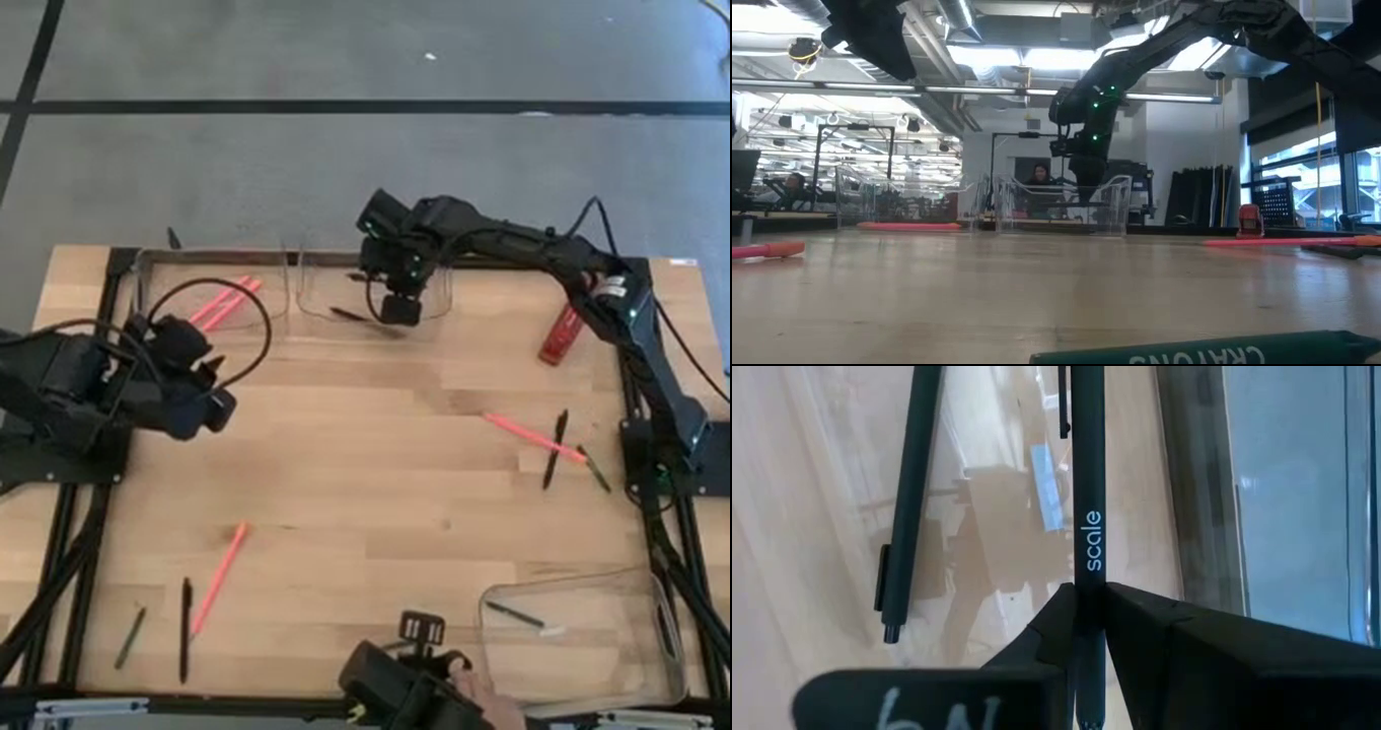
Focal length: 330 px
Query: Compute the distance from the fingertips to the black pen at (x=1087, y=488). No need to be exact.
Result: 4 centimeters
